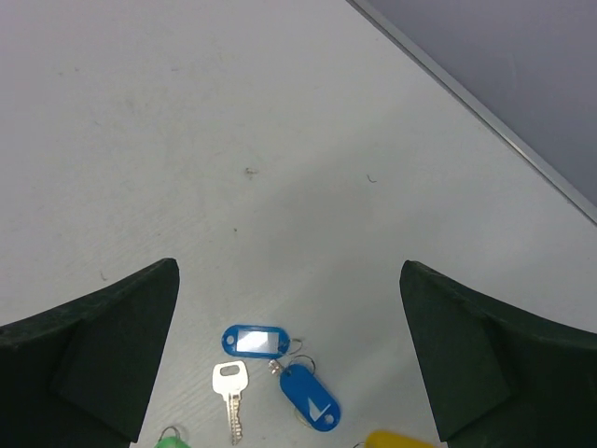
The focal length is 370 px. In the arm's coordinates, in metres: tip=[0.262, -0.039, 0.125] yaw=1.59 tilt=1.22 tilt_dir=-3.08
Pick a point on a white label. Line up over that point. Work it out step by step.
White label: pixel (254, 341)
Where the gripper would land: (312, 307)
Gap right in the image ≈ -0.041 m
Gap up in the image ≈ -0.023 m
Image right, in the arm's axes = (cos(yaw), sin(yaw)) = (cos(1.59), sin(1.59)) = (-0.019, 1.000)
Image up, in the arm's axes = (-sin(yaw), cos(yaw)) = (-1.000, -0.019)
Move = gap right × image right + gap up × image up = -0.041 × (-0.019, 1.000) + (-0.023) × (-1.000, -0.019) = (0.024, -0.041) m
Goal = tip + move = (0.262, -0.039) + (0.024, -0.041) = (0.286, -0.080) m
Length of the move = √(0.024² + (-0.041)²) = 0.048 m
Lined up before the move (within 0.02 m)? 0.048 ≥ 0.02, so no
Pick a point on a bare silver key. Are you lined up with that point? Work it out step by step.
Bare silver key: pixel (229, 387)
Where the gripper would land: (312, 307)
Gap right in the image ≈ -0.058 m
Gap up in the image ≈ -0.055 m
Image right, in the arm's axes = (cos(yaw), sin(yaw)) = (cos(1.59), sin(1.59)) = (-0.019, 1.000)
Image up, in the arm's axes = (-sin(yaw), cos(yaw)) = (-1.000, -0.019)
Move = gap right × image right + gap up × image up = -0.058 × (-0.019, 1.000) + (-0.055) × (-1.000, -0.019) = (0.056, -0.057) m
Goal = tip + move = (0.262, -0.039) + (0.056, -0.057) = (0.318, -0.096) m
Length of the move = √(0.056² + (-0.057)²) = 0.080 m
Lined up (within 0.02 m)? 0.080 ≥ 0.02, so no
